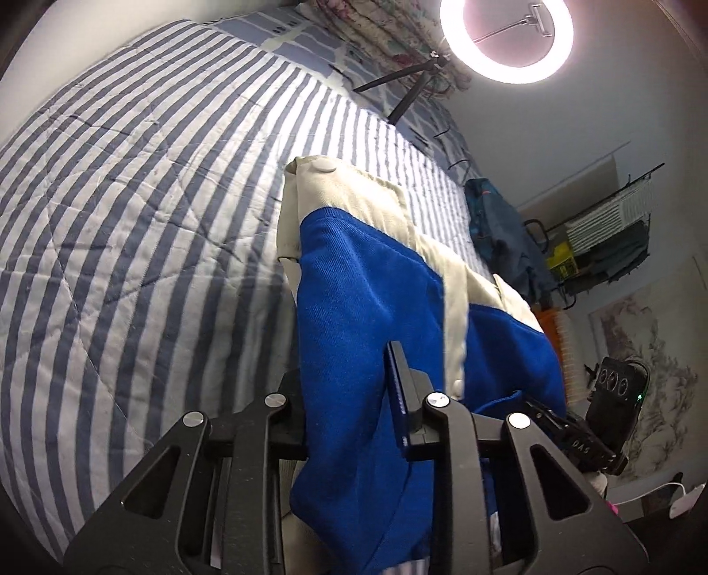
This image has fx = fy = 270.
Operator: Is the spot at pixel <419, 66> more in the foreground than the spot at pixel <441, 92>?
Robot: yes
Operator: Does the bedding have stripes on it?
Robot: Yes, it does.
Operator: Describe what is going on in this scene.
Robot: Black gripper jaws are at a blue fabric item with cream trim, held over a bed with striped bedding. Another black gripper is visible on the right, and a lit ring light on a tripod stands near the top. Clothes hang in the background, near a wall with a faint floral picture.
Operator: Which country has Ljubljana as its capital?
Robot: Slovenia
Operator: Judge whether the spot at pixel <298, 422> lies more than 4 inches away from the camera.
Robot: no
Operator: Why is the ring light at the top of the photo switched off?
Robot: It isn't off; the ring light is glowing bright white.
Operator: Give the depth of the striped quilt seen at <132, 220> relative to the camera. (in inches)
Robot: 5.4 inches
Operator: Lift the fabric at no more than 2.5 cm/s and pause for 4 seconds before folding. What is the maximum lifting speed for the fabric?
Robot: 2.5 cm/s
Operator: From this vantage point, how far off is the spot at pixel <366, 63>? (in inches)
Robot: 26.8 inches
